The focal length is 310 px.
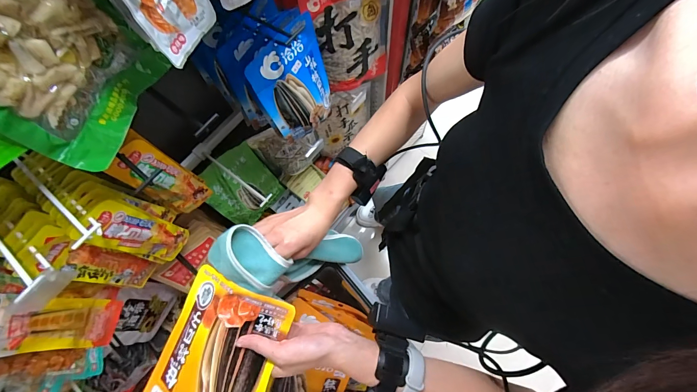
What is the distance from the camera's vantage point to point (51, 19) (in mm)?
300

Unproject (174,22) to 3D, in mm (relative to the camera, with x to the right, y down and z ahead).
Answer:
(-187, -187, 331)

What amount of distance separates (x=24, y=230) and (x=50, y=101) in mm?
229

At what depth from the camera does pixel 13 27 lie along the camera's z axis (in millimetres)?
282

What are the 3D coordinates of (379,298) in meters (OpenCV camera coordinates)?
(0.122, 0.406, 1.216)

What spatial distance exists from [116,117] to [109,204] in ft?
0.432

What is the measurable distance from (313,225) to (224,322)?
0.152 m

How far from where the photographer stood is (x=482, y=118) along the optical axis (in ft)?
0.920

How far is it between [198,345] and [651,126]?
442 mm

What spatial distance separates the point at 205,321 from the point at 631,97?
1.399 feet

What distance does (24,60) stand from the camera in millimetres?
298

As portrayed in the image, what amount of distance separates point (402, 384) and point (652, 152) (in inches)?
12.01

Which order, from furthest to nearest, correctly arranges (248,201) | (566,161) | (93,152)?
(248,201)
(93,152)
(566,161)

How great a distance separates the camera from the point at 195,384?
14.04 inches

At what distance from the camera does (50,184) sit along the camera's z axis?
0.453 metres

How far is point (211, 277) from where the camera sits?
39.3cm

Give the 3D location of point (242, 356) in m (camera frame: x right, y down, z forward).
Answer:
(-0.122, 0.184, 0.355)

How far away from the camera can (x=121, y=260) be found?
21.35 inches

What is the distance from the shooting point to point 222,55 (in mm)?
512

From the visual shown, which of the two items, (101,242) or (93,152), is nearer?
(93,152)

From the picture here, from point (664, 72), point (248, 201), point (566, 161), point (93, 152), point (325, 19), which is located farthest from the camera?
point (248, 201)

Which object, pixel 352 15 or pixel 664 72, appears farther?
pixel 352 15

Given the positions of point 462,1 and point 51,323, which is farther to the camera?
point 462,1
